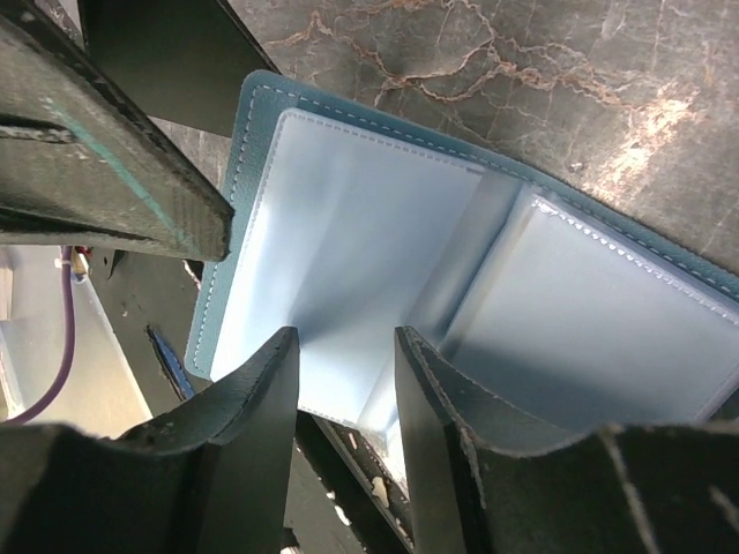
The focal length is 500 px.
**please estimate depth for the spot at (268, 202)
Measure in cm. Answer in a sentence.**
The camera is separated from the spot at (268, 202) by 13.1 centimeters.

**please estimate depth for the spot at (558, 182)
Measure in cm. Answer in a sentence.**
The camera is separated from the spot at (558, 182) by 12.7 centimeters.

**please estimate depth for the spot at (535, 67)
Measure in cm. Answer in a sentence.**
The camera is separated from the spot at (535, 67) by 12.9 centimeters.

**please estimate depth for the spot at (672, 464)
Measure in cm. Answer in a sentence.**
The camera is separated from the spot at (672, 464) by 3.2 centimeters.

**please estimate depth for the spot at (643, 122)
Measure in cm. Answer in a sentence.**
The camera is separated from the spot at (643, 122) by 11.3 centimeters.

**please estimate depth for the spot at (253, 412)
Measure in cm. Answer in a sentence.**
The camera is separated from the spot at (253, 412) by 8.2 centimeters.

